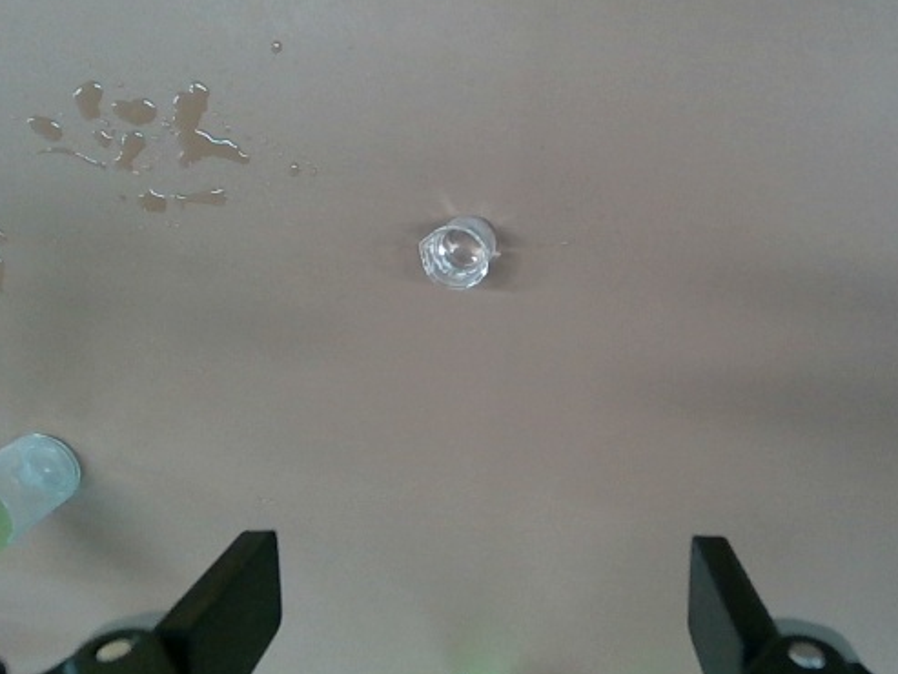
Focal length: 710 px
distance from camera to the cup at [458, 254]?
56.1 cm
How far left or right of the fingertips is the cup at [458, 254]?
left by 4.8 cm
